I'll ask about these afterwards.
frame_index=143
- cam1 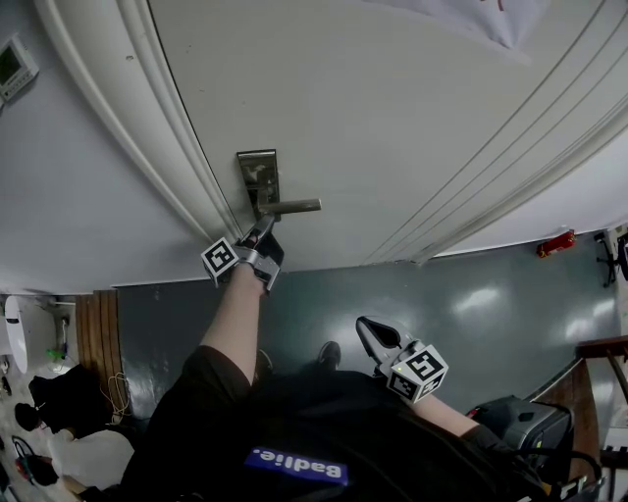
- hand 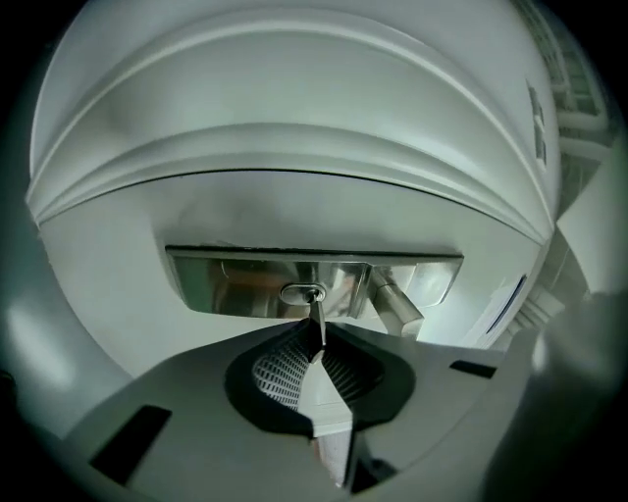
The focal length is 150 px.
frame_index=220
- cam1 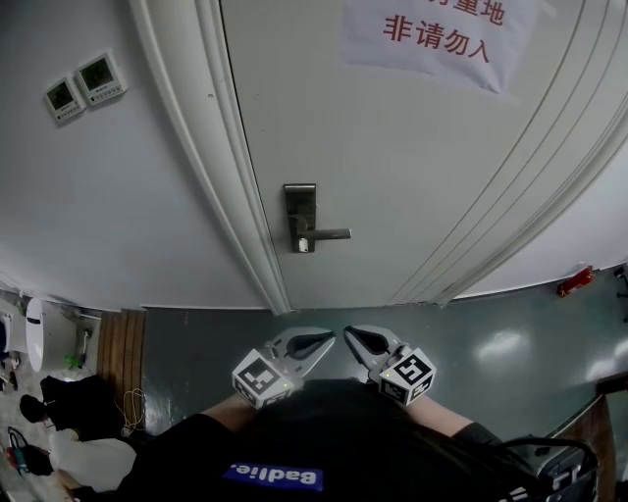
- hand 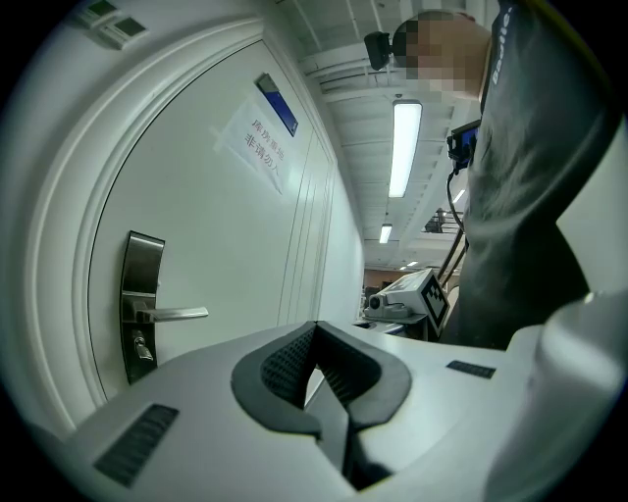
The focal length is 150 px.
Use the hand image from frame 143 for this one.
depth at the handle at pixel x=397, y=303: 110 mm.
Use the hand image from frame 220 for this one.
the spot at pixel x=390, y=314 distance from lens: 162 mm.
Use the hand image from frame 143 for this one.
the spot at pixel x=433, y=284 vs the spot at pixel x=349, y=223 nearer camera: The spot at pixel x=349, y=223.
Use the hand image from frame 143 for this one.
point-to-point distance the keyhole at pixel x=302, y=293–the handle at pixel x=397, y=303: 80 mm.
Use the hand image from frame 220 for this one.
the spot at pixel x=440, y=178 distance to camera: 1354 mm.
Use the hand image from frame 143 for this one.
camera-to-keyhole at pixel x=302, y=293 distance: 125 mm.
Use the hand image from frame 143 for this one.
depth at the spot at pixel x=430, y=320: 209 mm.
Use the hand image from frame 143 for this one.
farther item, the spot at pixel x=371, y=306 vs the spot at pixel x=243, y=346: The spot at pixel x=371, y=306.
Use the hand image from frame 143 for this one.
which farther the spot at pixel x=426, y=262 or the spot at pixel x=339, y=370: The spot at pixel x=426, y=262.
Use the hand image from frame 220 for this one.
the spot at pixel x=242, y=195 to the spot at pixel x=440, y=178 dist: 2096 mm.
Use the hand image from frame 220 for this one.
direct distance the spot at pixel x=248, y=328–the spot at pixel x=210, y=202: 398 mm.
